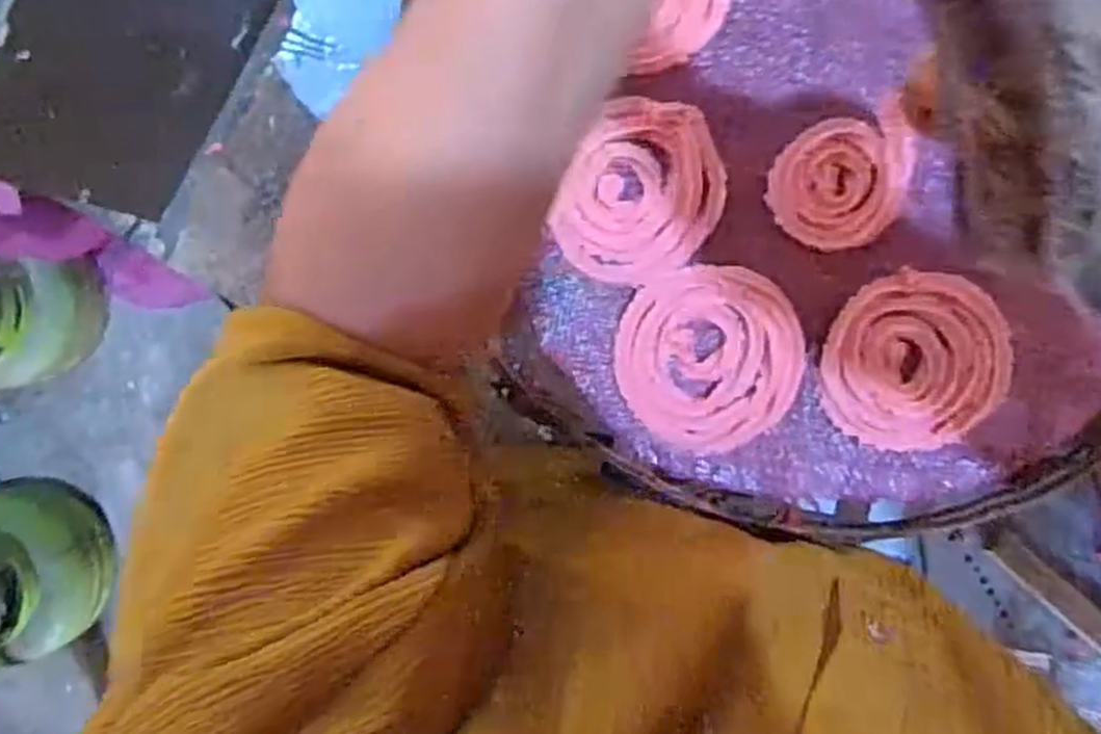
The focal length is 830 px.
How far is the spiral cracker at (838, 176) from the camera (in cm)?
36.6
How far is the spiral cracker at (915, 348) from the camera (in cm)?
36.5
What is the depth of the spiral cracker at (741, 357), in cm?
36.7
